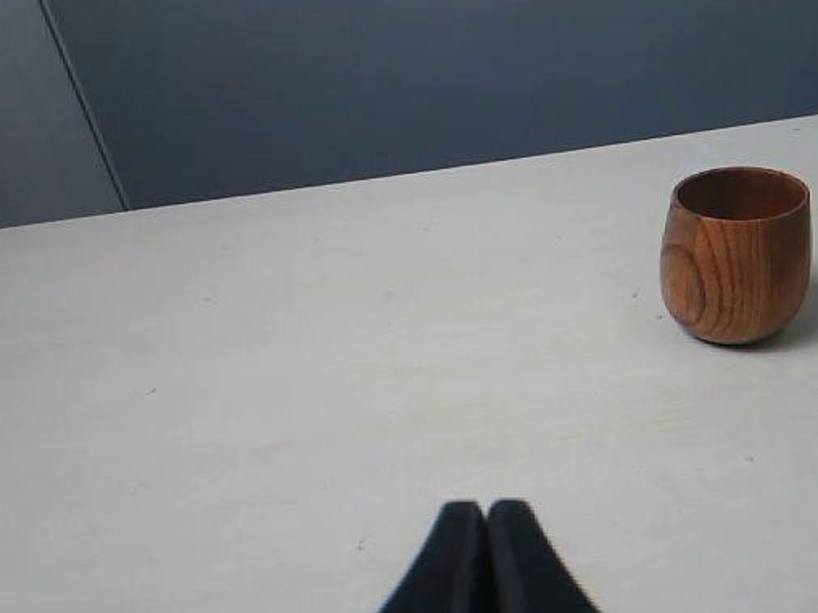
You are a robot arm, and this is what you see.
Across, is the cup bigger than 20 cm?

Nope

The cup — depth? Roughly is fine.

~41 cm

